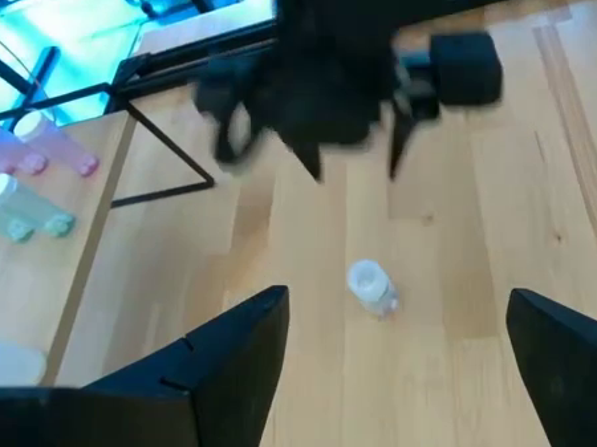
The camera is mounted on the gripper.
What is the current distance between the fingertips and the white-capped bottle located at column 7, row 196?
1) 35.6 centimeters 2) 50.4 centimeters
1
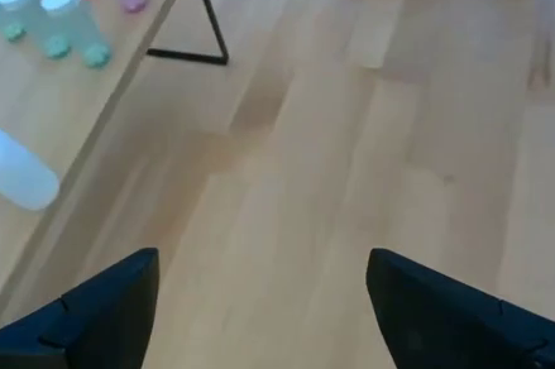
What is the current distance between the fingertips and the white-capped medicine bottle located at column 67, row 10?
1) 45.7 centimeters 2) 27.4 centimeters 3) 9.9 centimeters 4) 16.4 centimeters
2
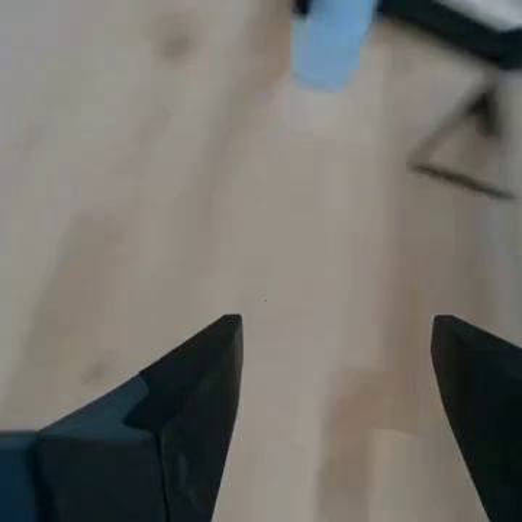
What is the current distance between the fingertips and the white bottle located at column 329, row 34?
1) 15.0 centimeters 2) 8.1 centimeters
1
